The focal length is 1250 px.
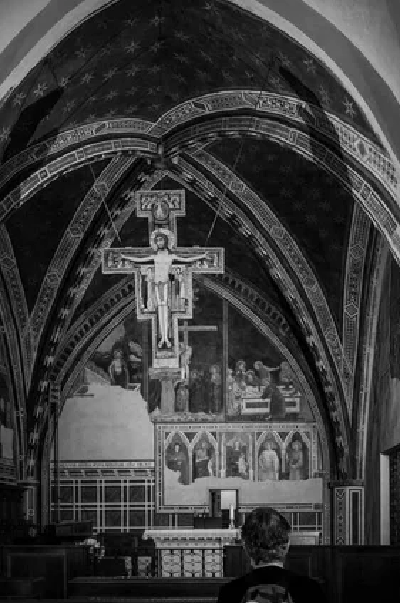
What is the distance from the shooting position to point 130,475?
23.0 metres

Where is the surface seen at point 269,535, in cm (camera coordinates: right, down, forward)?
(23, 78, 418)

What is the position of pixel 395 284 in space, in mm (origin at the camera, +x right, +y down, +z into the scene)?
(2674, -234, 17133)

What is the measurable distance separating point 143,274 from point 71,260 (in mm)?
5271

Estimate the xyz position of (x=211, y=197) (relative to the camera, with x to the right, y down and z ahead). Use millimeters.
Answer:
(176, -1608, 19266)

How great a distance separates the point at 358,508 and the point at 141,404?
4.76 m

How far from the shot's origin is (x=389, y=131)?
12.0 m

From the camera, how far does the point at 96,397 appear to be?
23.2 meters

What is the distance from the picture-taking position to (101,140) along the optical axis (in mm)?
16469

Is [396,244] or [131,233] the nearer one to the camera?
[396,244]

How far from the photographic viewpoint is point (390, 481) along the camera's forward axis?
18366 millimetres

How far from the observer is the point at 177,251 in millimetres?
14972

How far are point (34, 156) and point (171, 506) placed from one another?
922cm

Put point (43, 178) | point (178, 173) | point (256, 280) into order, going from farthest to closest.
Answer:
point (256, 280) → point (178, 173) → point (43, 178)

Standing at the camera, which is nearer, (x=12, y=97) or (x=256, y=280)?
(x=12, y=97)

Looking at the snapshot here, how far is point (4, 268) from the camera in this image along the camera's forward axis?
20.1m

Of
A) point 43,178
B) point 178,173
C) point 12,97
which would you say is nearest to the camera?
point 12,97

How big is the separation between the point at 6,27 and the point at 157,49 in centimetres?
321

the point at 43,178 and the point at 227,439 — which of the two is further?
the point at 227,439

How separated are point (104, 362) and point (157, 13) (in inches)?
394

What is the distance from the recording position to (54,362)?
22068 mm

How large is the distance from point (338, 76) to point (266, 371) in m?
11.1

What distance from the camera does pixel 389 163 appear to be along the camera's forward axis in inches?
508
